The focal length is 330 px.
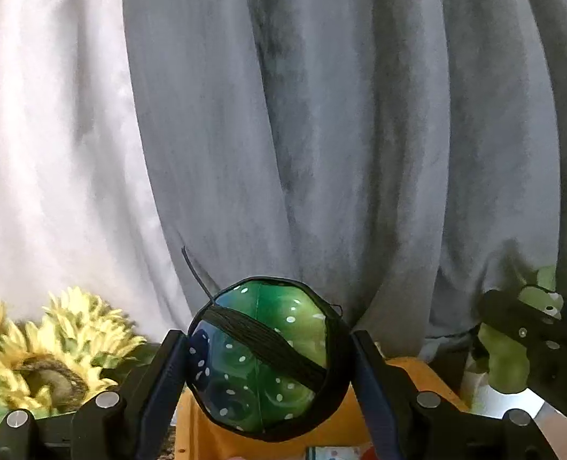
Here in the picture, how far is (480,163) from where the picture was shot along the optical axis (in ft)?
1.208

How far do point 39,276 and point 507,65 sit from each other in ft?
2.051

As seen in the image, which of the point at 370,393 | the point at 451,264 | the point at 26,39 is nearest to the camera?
the point at 370,393

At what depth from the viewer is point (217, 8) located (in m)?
0.247

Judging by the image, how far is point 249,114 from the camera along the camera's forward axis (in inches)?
11.05

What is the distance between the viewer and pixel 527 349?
0.121 m

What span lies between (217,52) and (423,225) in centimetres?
26.8

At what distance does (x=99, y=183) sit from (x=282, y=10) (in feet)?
0.831

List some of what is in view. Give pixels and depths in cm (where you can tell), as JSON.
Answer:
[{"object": "frog", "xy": [506, 359], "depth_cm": 13.5}, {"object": "gray curtain", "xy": [378, 102], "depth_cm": 35.2}, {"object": "black band", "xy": [271, 343]}, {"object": "white curtain", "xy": [3, 129], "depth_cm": 25.0}]

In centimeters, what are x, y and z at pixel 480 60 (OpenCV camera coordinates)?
(25.5, -22.3, 32.8)

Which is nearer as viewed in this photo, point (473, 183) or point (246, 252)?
point (246, 252)

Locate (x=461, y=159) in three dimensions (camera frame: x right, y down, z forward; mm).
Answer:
(239, -97, 389)

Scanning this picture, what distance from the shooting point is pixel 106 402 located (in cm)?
6.4

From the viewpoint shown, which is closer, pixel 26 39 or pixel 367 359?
pixel 367 359

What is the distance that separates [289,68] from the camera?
297 mm

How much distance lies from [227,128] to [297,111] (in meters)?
0.072

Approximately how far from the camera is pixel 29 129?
0.829 feet

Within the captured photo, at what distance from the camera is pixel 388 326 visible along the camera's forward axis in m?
0.374
